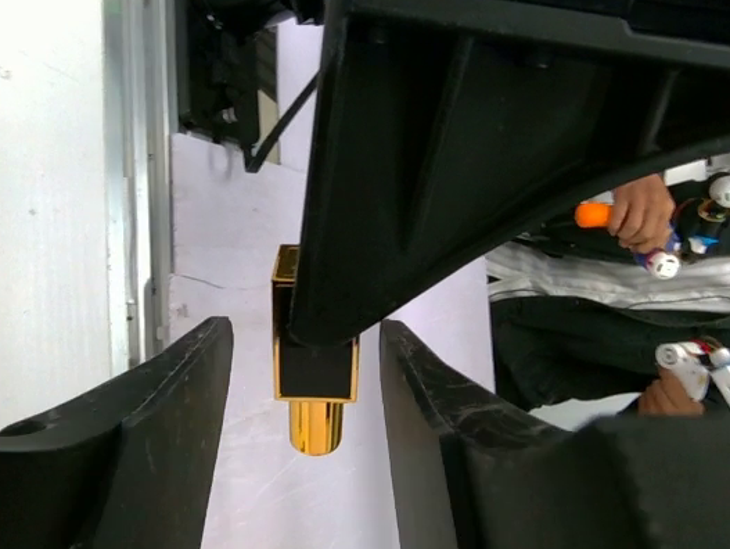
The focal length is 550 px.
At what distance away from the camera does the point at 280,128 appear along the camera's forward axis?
1.264 ft

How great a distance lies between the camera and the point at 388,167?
0.363 ft

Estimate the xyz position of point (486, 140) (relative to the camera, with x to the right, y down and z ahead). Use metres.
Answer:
(0.024, -0.026, 0.109)

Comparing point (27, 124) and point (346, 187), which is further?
point (27, 124)

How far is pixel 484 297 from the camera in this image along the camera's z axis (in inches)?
32.85

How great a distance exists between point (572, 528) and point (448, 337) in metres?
0.66

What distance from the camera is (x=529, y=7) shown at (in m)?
0.09

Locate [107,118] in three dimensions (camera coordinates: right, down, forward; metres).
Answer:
(-0.144, -0.087, 0.292)

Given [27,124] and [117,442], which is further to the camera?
[27,124]

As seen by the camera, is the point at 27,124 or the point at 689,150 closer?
the point at 689,150

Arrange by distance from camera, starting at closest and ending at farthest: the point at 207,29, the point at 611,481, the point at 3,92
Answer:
the point at 611,481 → the point at 3,92 → the point at 207,29

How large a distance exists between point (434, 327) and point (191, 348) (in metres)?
0.56

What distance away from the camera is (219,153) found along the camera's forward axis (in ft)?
1.19

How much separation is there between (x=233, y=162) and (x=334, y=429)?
0.856 feet

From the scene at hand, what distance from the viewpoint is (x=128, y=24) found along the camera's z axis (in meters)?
0.31

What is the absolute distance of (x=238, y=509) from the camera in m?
0.35

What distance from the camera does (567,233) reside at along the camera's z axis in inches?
40.86

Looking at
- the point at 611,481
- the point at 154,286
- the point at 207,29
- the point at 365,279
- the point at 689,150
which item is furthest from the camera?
the point at 207,29

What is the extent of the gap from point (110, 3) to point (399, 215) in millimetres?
278

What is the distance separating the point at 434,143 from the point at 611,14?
0.116 feet

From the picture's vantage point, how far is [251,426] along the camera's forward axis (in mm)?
370

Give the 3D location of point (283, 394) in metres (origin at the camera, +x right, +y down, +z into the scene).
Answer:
(-0.022, 0.032, 0.146)
